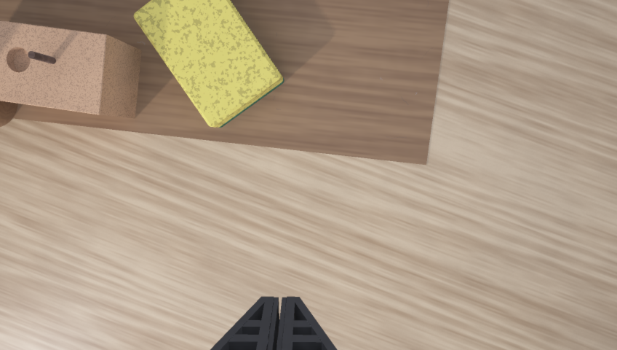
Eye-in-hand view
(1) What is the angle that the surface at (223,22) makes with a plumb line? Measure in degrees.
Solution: 90
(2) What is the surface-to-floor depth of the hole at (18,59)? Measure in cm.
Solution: 0.6
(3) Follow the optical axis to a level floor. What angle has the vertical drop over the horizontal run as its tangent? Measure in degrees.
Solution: 84
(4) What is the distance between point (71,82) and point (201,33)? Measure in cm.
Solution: 9.0
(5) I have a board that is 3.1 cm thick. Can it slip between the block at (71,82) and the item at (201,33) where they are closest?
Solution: No
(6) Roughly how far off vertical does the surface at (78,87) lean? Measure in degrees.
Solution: 90
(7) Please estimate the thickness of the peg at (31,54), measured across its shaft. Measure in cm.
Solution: 0.5
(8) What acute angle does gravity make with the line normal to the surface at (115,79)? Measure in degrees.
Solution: 90
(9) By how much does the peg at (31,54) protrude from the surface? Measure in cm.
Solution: 1.9
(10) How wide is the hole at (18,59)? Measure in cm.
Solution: 1.6
